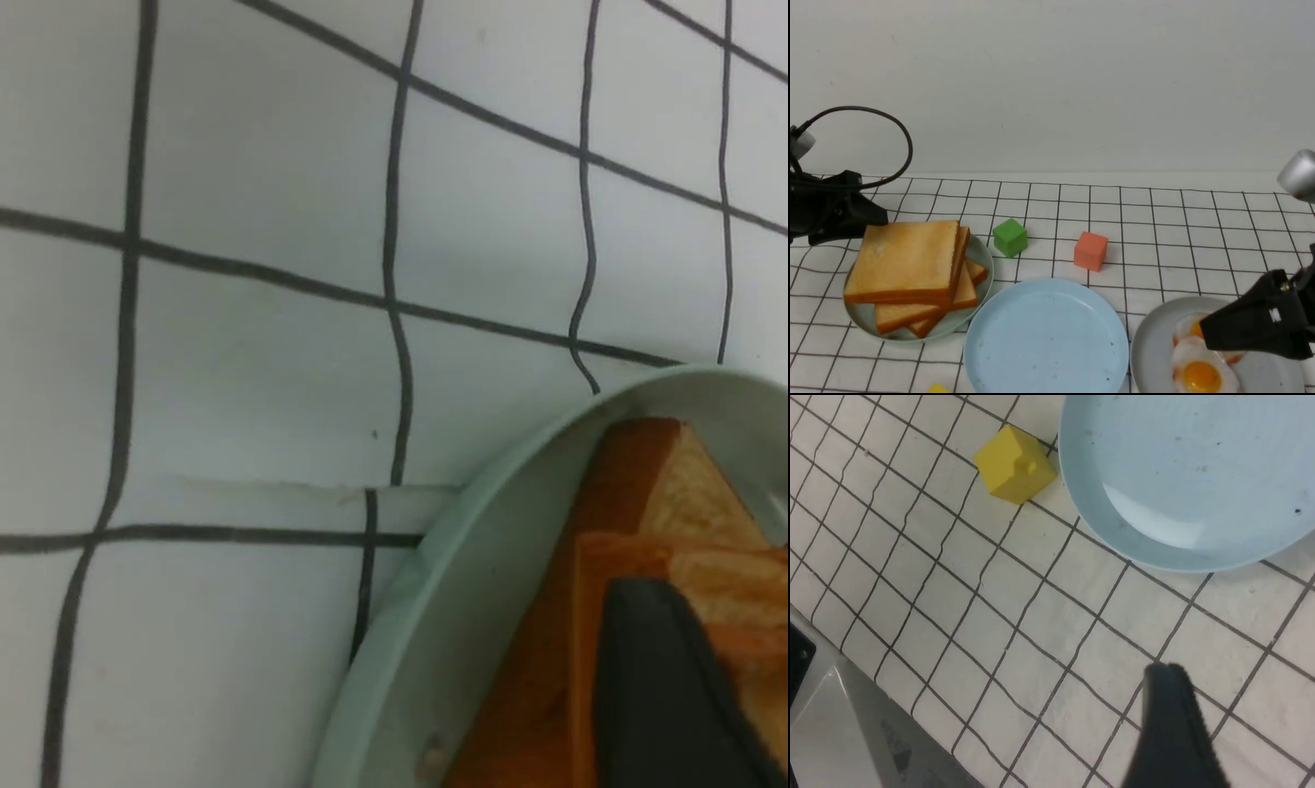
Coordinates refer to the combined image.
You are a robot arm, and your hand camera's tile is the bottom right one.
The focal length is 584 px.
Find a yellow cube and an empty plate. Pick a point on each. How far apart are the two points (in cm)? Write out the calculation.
Yellow cube: pixel (1015, 464), depth: about 37.9 cm
Empty plate: pixel (1228, 433), depth: about 33.8 cm
Difference across the image: about 12.6 cm
Depth difference = 37.9 - 33.8 = 4.1 cm
Distance = sqrt(difference across the image^2 + depth difference^2) = sqrt(12.6^2 + 4.1^2) = 13.3 cm
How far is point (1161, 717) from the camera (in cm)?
9.0
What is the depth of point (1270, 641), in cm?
31.0
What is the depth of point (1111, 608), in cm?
36.3
